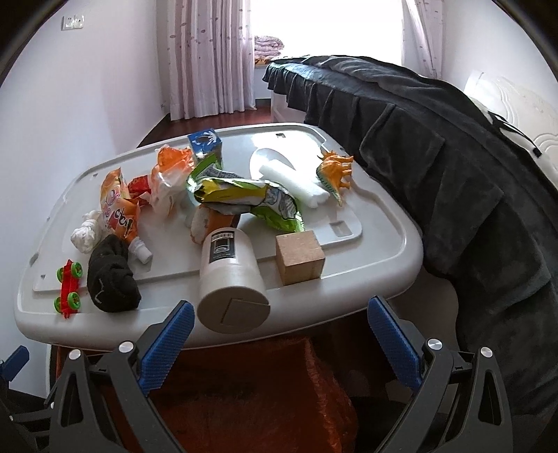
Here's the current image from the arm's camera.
Depth of the orange toy dinosaur located at column 334, row 174 from the viewer in m? Digits only. -> 0.28
I need the actual distance from the black sock roll located at column 111, row 275 to the orange toy dinosaur located at column 334, row 174, not the on-screen one. Measure in m. Digits only. -> 0.29
Depth estimate for the wooden cube located at column 299, row 258, please. Measure in m. Digits only. -> 0.18
Find the depth of the grey bin lid located at column 394, row 244. Measure in m. Digits only. -> 0.24
